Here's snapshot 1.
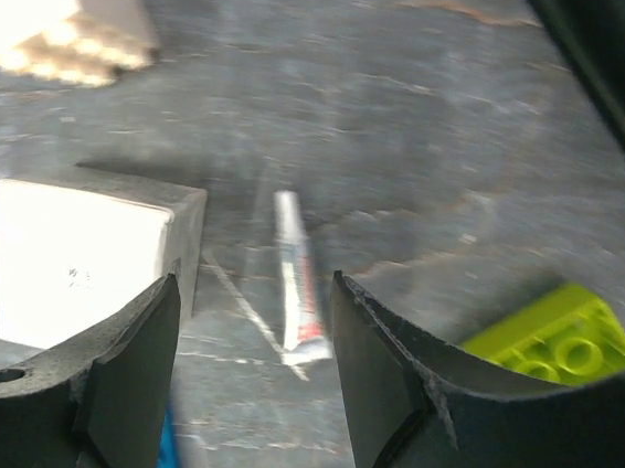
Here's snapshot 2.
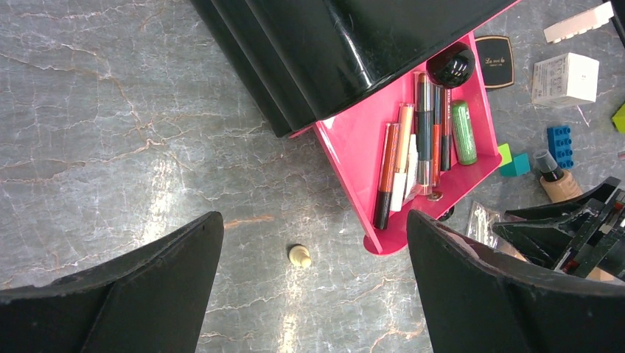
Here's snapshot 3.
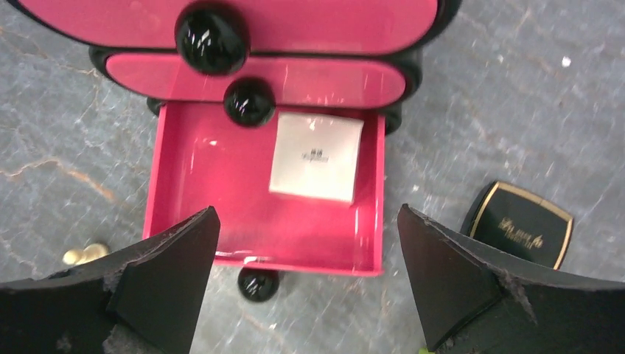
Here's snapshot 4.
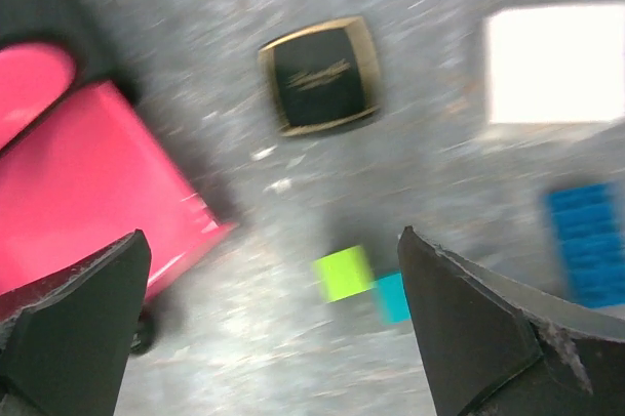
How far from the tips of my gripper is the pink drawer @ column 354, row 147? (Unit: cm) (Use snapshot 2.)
approx 14.9 centimeters

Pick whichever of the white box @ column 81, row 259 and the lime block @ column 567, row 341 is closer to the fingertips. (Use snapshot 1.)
The closer one is the white box.

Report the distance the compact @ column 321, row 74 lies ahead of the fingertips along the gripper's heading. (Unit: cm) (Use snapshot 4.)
14.0 centimeters ahead.

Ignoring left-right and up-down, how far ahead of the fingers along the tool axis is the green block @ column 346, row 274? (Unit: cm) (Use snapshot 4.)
Roughly 3.9 centimeters.

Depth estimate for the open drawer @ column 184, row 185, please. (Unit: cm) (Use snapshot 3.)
Estimated at 26.6 centimeters.

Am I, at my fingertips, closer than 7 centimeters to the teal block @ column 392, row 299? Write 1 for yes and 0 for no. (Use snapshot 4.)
0

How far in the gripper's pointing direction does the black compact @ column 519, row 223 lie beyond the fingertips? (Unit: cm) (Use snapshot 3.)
Looks like 3.9 centimeters.

